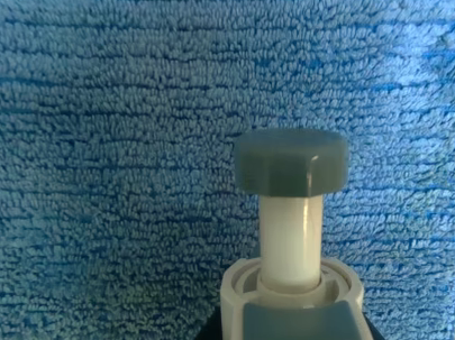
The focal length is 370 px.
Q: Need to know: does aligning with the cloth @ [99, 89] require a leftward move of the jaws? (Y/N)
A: Y
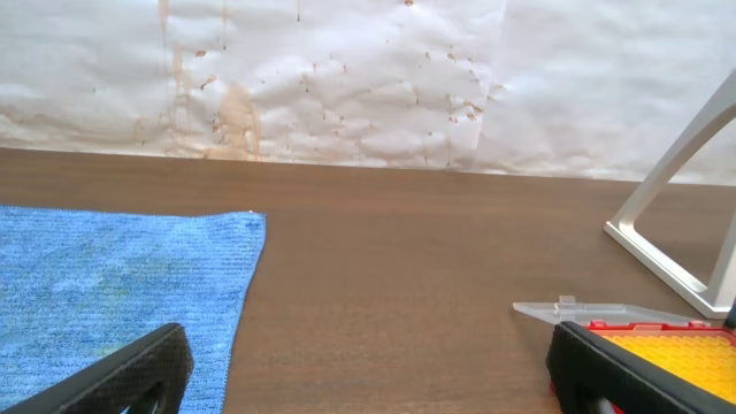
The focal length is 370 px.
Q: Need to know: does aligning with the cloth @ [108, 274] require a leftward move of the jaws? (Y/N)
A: Y
